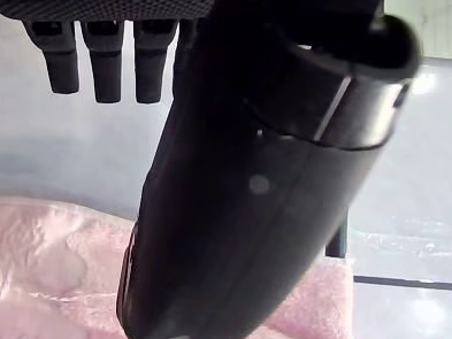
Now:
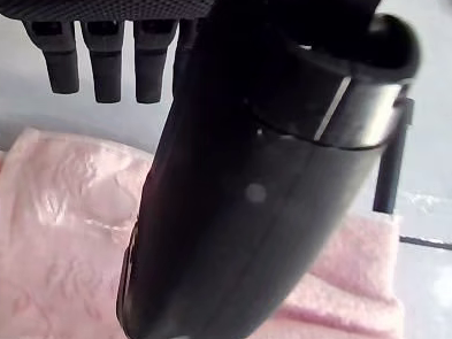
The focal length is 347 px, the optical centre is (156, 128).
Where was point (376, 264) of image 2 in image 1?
[334, 311]
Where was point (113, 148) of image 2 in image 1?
[63, 209]
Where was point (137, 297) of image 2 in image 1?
on the gripper
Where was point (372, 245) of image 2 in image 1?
[328, 291]
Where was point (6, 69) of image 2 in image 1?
out of view
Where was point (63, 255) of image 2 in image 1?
[9, 333]
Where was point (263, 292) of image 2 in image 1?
on the gripper
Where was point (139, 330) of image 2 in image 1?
on the gripper
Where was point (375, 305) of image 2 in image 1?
out of view
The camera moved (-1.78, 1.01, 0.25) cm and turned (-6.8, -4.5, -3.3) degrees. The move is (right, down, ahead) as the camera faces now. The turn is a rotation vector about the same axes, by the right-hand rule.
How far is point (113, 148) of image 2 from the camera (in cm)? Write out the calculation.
Same point in image 1: (63, 209)
Lens distortion: small
With the camera's turn undone = (63, 209) rotated by (6.8, 4.5, 3.3) degrees = (90, 161)
Shift in x = 90 - 113 = -23 px
Pixels from centre = 90 - 156 = -66 px
Depth = (focal length · move right - pixels from centre · move ahead) / shift = (347 · (-1.78) - (-66) · 0.25) / (-23) = (-617.66 - (-16.5)) / (-23) = -601.16 / (-23) = 26.1 cm
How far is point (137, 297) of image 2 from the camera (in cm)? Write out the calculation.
Same point in image 1: it moves with the camera, so can't triangulate
Depth by eye ≈ 7.4 cm
